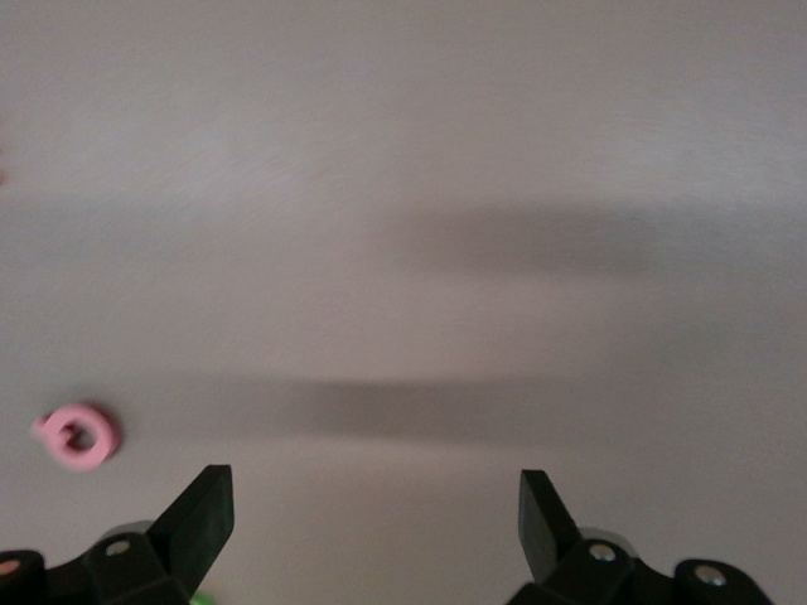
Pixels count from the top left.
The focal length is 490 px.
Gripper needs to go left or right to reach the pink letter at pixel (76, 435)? left
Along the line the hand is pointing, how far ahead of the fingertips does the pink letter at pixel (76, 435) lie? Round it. 8 cm
